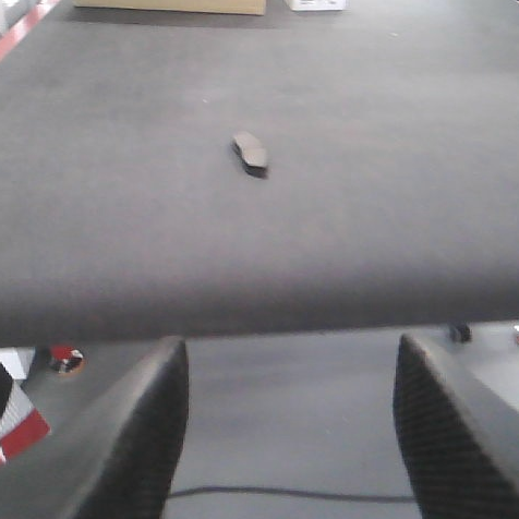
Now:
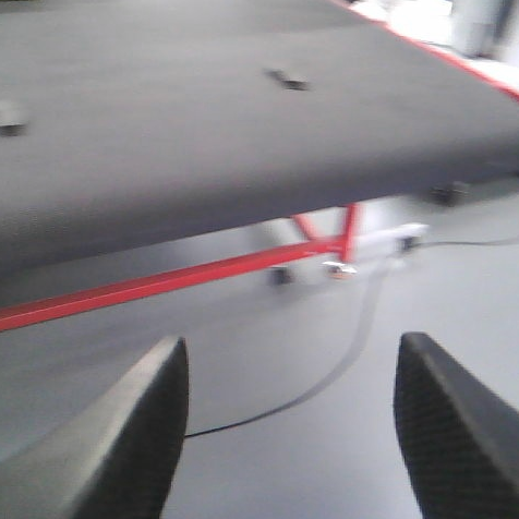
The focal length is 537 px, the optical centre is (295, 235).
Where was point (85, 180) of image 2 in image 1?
[337, 246]
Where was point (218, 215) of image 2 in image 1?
[481, 310]
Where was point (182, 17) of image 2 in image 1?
[415, 47]
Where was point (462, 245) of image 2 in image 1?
out of view
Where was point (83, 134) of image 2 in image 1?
[329, 185]
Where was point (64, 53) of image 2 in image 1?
[300, 82]
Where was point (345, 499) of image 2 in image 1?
out of view
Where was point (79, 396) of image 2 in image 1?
[238, 421]
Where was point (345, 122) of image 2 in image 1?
out of view
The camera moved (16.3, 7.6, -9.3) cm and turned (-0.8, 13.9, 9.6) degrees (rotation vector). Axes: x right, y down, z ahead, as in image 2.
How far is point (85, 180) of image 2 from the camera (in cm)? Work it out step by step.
In image 1: (337, 246)
Lens distortion: small
Corrected for the turn = (337, 246) rotated by (0.8, -13.9, -9.6) degrees = (207, 242)
Shift in x = 207 − 85 = 122 px
Pixels from centre = 207 − 295 = -88 px
Depth = (focal length × move right − pixels from centre × move ahead) / shift = (537 × 16.3 − (-88) × (-9.3)) / 122 = (8753.1 − 818.4) / 122 = 7934.7 / 122 = 65.0 cm
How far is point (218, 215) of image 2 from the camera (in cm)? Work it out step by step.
In image 1: (481, 310)
Lens distortion: small
Corrected for the turn = (481, 310) rotated by (0.8, -13.9, -9.6) degrees = (353, 279)
Shift in x = 353 − 218 = 135 px
Pixels from centre = 353 − 295 = 58 px
Depth = (focal length × move right − pixels from centre × move ahead) / shift = (537 × 16.3 − 58 × (-9.3)) / 135 = (8753.1 − (-539.4)) / 135 = 9292.5 / 135 = 68.8 cm
